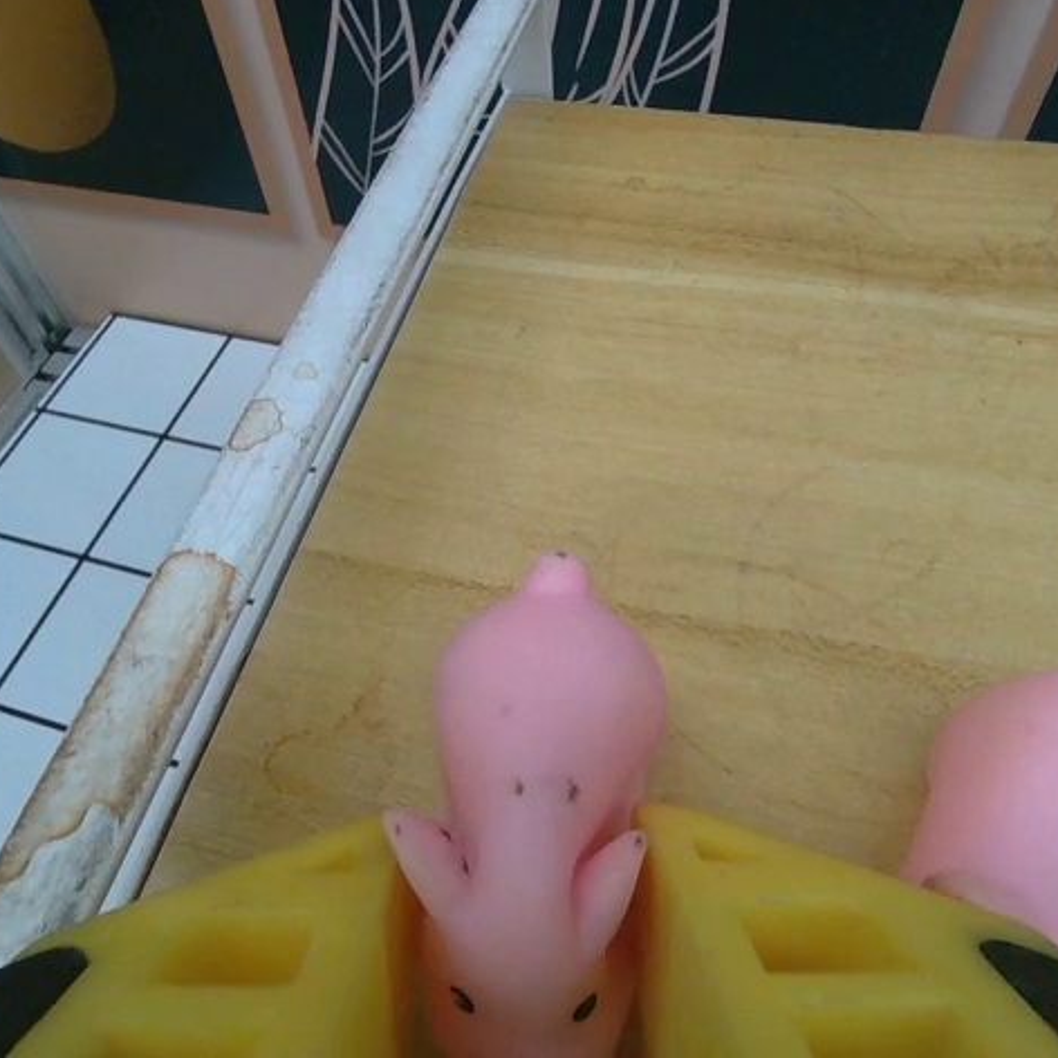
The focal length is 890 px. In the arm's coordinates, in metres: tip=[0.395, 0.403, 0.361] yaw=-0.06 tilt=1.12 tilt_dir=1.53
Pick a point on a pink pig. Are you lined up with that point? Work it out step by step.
Pink pig: at (545, 687)
Going straight down, the gripper lands at: (523, 856)
Gap right in the picture: about 0.003 m
Gap up in the picture: about 0.011 m
Picture right, in the arm's axes = (cos(yaw), sin(yaw)) = (cos(-0.06), sin(-0.06)) = (0.998, -0.060)
Picture up, in the arm's axes = (-sin(yaw), cos(yaw)) = (0.060, 0.998)
Move = gap right * picture right + gap up * picture up = 0.003 * (0.998, -0.060) + 0.011 * (0.060, 0.998) = (0.004, 0.011) m
New position = tip + move = (0.395, 0.403) + (0.004, 0.011) = (0.399, 0.414) m
Distance to move = sqrt(0.004^2 + 0.011^2) = 0.012 m
Lined up (within 0.02 m)? 0.012 < 0.02, so yes
